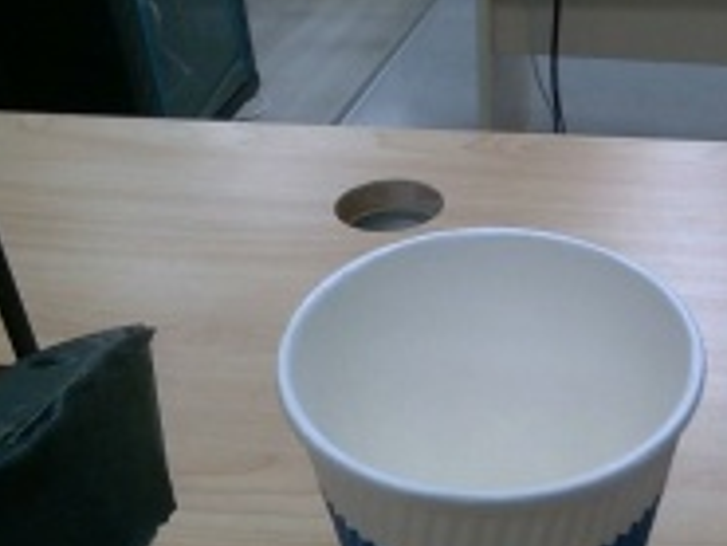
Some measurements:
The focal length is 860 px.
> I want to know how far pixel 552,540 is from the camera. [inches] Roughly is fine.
Somewhere near 5 in.
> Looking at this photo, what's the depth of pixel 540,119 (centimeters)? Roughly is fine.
I'd estimate 175 cm.
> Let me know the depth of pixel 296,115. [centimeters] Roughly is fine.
Around 221 cm.
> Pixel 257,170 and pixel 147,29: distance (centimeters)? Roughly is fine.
Roughly 136 cm.
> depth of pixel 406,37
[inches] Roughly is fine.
Close to 105 in.
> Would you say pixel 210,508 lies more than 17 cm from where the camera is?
Yes
